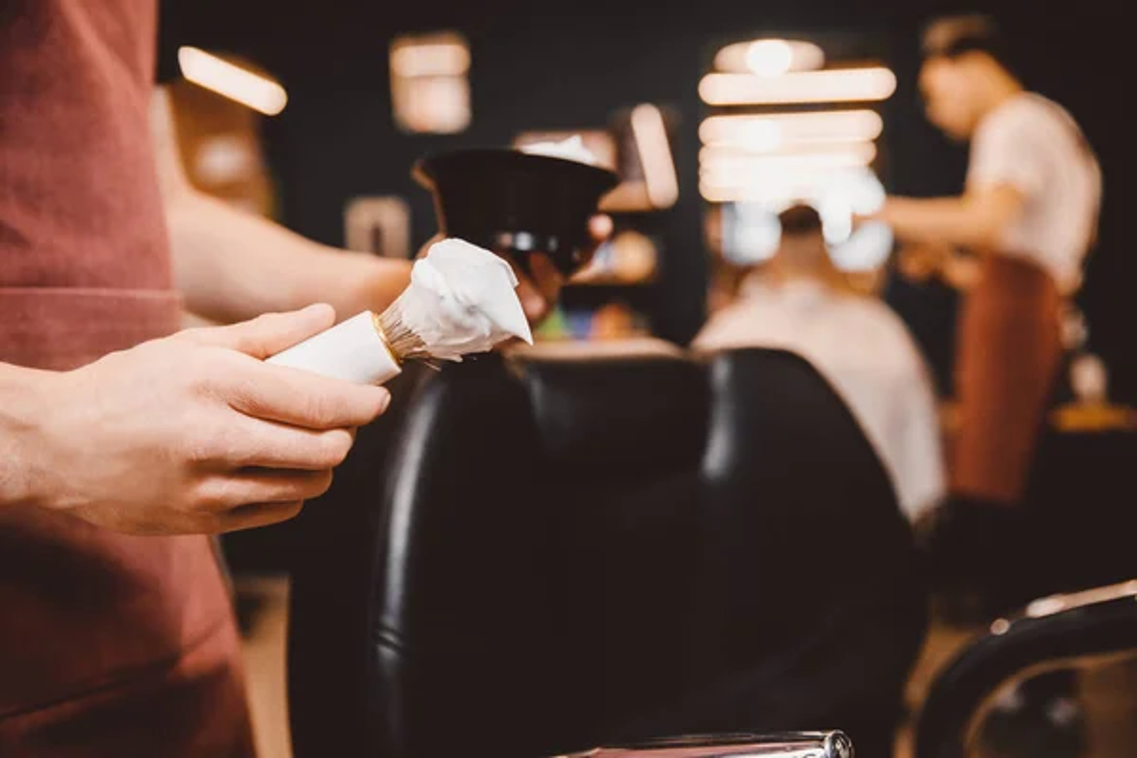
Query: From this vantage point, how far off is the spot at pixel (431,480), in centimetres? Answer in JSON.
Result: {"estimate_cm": 160.3}
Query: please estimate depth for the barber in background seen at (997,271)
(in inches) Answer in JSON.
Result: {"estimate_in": 139.2}
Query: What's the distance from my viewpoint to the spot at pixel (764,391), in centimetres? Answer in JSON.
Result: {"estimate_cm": 183.2}
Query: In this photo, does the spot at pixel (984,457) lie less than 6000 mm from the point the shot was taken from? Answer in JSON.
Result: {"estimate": true}
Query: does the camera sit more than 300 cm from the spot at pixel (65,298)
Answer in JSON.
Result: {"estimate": false}
